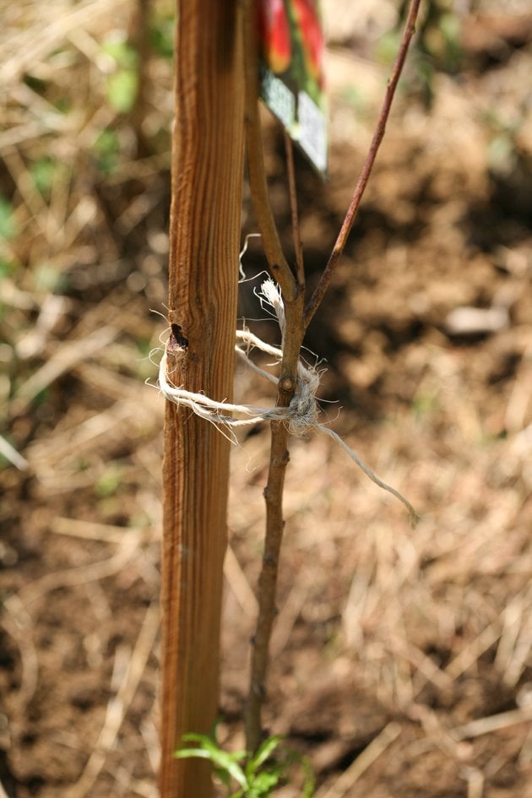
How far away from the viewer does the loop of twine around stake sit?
~0.653 m
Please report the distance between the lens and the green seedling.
~0.707 m
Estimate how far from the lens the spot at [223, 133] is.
~0.584 m
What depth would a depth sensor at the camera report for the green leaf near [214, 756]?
~0.709 m
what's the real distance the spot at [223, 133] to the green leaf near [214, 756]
~0.360 m
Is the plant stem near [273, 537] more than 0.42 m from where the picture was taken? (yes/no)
Yes
